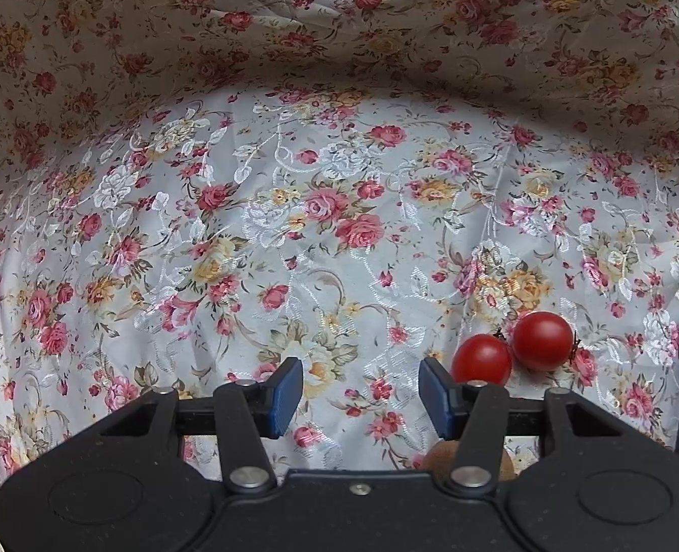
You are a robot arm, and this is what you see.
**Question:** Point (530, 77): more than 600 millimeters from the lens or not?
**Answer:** nope

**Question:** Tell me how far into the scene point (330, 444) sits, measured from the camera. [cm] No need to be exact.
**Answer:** 18 centimeters

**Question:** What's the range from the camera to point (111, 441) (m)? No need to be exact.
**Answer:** 0.06 meters

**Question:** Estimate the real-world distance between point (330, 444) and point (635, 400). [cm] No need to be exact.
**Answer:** 20 centimeters

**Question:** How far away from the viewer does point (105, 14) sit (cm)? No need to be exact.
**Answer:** 23 centimeters

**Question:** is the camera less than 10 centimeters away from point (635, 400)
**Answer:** nope

